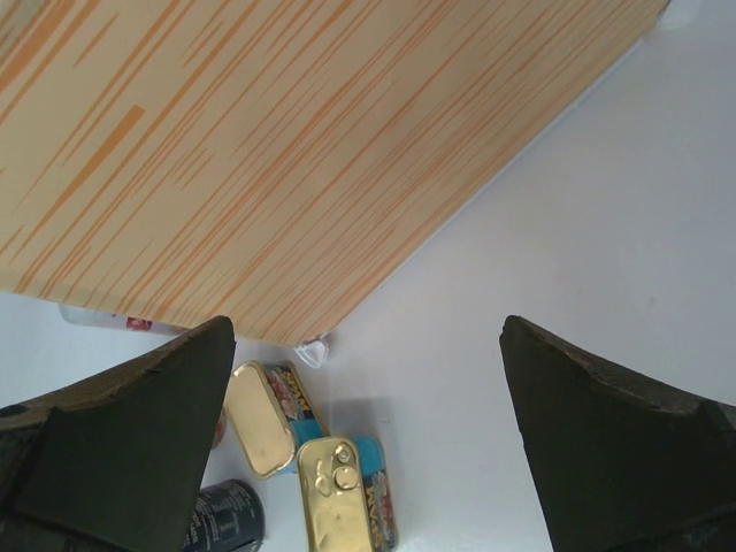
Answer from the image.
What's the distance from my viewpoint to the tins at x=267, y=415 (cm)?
36.9
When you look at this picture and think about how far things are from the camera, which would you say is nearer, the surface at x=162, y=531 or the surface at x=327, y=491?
surface at x=162, y=531
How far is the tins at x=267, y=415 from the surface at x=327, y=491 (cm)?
7.8
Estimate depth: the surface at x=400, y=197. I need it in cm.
31.4
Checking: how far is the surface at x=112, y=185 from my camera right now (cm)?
18.7
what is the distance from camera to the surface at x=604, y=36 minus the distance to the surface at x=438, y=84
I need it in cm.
6.0
